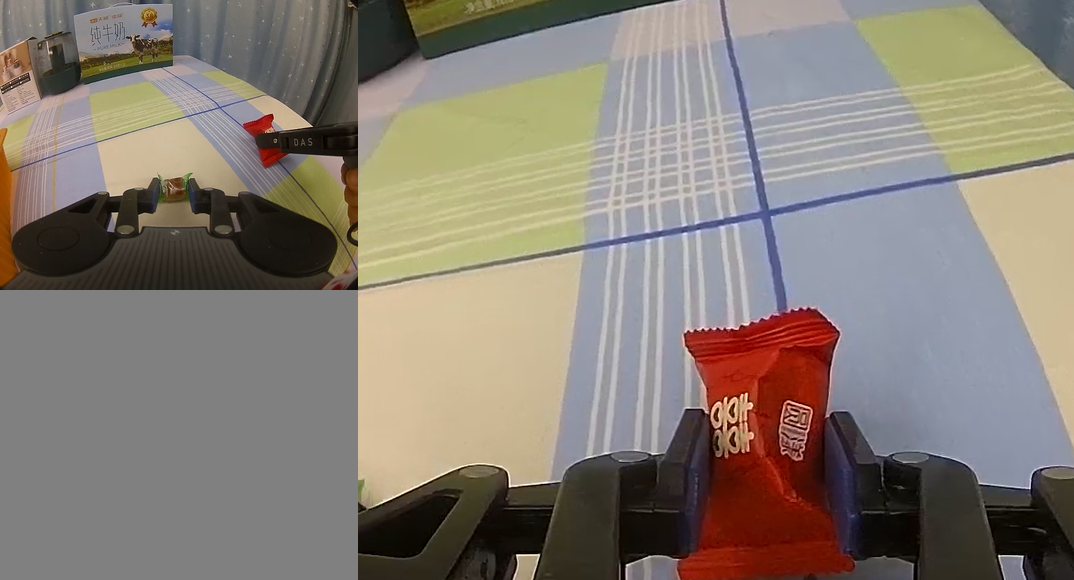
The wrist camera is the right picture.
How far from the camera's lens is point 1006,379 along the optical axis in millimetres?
189

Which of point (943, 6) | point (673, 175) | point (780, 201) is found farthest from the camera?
point (943, 6)

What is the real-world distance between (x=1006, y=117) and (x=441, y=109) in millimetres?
325

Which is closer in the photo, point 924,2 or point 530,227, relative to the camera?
point 530,227

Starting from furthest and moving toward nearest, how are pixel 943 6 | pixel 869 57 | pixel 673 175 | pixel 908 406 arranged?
pixel 943 6
pixel 869 57
pixel 673 175
pixel 908 406

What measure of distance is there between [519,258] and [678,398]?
0.10m

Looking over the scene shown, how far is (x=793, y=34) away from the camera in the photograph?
1.247 ft

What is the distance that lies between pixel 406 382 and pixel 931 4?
0.36m

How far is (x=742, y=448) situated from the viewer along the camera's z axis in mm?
131

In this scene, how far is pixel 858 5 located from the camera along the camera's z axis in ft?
1.32

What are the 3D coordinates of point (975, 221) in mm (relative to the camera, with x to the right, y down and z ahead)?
(95, -25, 240)

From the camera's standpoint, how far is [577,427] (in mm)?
207

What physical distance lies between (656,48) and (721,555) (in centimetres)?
33.7

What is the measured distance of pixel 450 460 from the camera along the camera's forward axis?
0.20 m

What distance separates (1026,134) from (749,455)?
0.707ft

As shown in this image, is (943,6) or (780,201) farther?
(943,6)

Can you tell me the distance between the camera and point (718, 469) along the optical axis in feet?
0.43

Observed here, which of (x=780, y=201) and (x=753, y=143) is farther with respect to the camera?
(x=753, y=143)

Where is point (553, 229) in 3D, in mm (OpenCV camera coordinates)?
(-68, -25, 282)

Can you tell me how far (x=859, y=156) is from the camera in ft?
0.92

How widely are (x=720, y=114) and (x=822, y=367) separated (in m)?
0.20

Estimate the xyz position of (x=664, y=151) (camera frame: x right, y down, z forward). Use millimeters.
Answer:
(-24, -63, 310)

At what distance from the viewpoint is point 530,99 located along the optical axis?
0.38 metres
